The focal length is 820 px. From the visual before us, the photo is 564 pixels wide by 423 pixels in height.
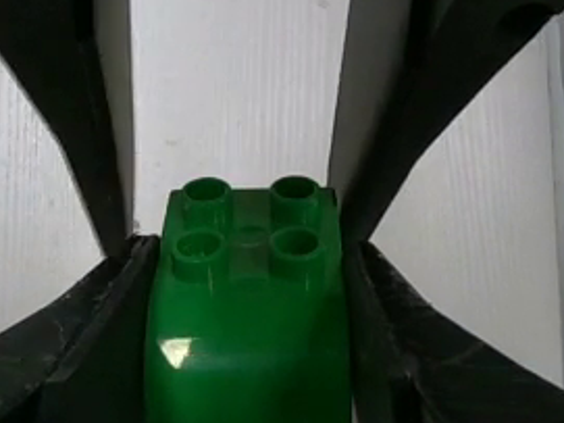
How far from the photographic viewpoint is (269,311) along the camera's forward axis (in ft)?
0.42

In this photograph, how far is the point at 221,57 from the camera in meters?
0.40

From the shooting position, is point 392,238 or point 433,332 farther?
point 392,238

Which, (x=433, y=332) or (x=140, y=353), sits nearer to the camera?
(x=433, y=332)

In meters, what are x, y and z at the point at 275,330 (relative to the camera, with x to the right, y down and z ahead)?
(-0.001, 0.018, 0.126)

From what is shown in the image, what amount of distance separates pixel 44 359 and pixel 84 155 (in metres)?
0.05

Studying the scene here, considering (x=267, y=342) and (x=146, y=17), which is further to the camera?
(x=146, y=17)

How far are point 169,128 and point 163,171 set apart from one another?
0.85 inches

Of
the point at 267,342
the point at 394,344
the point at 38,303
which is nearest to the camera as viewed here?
the point at 394,344

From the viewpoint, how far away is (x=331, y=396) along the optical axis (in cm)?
12.6

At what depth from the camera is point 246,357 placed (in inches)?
4.89

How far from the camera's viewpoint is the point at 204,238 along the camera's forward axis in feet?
0.45

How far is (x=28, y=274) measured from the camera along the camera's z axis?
0.38 metres

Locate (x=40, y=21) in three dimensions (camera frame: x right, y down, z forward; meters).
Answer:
(-0.031, -0.025, 0.105)

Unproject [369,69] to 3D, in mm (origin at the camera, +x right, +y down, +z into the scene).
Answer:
(15, -24, 137)

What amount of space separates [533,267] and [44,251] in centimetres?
23.6

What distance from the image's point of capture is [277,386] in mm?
125

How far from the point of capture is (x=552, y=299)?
402mm

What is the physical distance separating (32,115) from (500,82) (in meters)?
0.23

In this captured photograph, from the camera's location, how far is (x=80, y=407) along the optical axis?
9.2 centimetres

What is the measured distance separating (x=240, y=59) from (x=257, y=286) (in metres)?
0.28

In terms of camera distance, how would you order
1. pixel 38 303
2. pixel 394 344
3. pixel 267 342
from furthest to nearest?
pixel 38 303 → pixel 267 342 → pixel 394 344

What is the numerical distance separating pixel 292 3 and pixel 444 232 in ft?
0.45
